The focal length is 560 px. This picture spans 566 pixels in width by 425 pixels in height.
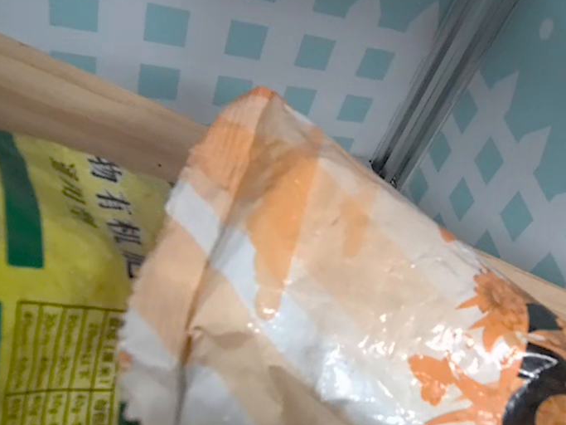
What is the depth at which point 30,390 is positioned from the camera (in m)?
0.102

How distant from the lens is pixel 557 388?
0.114 m

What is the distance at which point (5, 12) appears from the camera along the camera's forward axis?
1.446 feet

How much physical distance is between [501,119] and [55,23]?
13.89 inches

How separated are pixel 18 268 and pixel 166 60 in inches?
15.98

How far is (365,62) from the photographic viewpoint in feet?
1.746

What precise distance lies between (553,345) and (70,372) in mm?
102

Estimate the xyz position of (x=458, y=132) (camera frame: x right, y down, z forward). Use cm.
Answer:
(17.6, -7.3, 54.3)

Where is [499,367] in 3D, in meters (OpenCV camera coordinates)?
(0.048, 0.032, 0.113)

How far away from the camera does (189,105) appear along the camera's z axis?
0.527 metres

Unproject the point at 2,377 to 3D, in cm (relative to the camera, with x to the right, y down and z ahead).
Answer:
(-4.4, 2.6, 9.9)

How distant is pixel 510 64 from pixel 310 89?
18.3 cm

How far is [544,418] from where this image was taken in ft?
0.363

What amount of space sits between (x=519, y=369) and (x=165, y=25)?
1.354 feet

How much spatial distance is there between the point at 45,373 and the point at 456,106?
50.9 cm

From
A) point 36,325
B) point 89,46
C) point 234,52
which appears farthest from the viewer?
point 234,52

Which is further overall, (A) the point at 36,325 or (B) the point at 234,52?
(B) the point at 234,52

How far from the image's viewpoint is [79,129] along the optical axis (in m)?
0.196

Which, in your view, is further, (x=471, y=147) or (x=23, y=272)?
(x=471, y=147)

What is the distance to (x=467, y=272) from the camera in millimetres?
124

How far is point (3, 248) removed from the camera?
0.348ft

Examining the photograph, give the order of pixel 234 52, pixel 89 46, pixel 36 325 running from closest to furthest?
pixel 36 325
pixel 89 46
pixel 234 52
